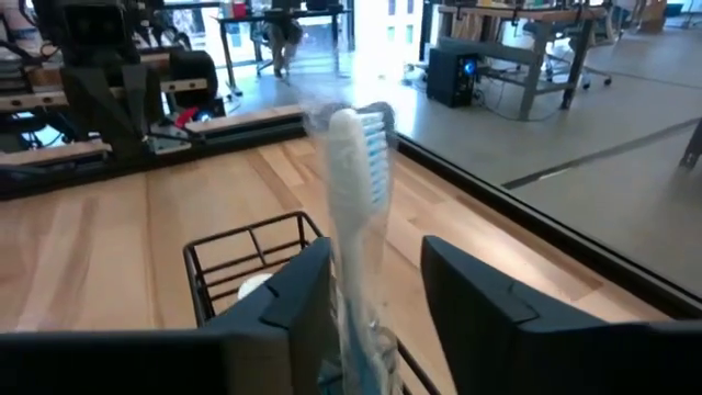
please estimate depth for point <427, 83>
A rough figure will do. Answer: 347 centimetres, roughly.
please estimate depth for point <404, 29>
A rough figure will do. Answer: 458 centimetres, roughly.
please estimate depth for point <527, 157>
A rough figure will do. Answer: 238 centimetres, roughly.
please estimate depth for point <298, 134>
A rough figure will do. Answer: 60 centimetres, roughly.
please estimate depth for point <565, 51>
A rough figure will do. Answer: 343 centimetres, roughly.
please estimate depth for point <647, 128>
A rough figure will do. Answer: 274 centimetres, roughly.
